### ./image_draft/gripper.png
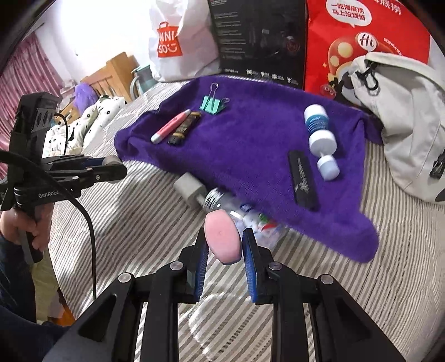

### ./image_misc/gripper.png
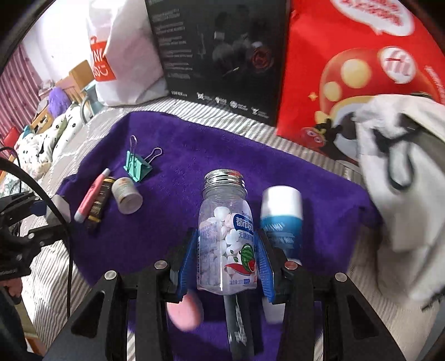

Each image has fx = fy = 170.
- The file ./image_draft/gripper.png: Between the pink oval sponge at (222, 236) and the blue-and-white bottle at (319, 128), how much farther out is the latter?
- about 8.3 centimeters
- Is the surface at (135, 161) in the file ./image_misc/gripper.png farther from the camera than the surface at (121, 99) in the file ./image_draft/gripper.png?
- no
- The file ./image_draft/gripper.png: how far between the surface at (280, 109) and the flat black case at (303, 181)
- about 15.0 centimeters
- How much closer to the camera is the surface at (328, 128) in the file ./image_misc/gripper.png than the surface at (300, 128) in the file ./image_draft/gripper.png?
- 7.5 centimeters
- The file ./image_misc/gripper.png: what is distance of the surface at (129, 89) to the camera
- about 25.0 centimeters
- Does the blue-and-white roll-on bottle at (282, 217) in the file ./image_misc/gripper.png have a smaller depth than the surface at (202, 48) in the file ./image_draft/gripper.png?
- yes
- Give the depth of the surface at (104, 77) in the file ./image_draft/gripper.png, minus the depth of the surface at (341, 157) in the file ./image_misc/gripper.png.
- 58.4 centimeters
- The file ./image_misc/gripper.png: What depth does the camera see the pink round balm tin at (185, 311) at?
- about 9.6 centimeters
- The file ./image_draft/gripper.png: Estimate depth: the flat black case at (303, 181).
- about 17.4 centimeters
